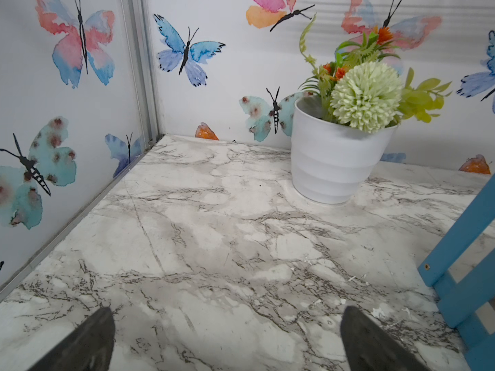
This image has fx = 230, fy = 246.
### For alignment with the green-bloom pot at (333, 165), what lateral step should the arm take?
Right: 135 millimetres.

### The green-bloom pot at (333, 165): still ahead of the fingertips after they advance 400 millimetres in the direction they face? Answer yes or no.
No.

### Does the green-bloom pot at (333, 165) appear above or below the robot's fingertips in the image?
Above.

